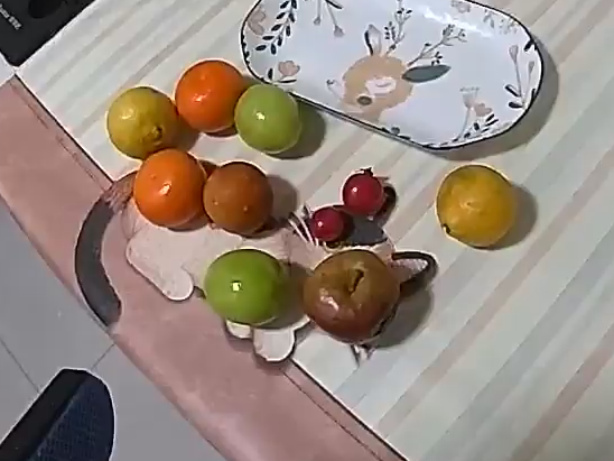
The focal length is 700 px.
To fit around the yellow lemon-like fruit at (475, 202), the fingers should spread 5.9 cm.
Out of the orange at (170, 182) and the oval plate at (426, 66), closest to the camera is the orange.
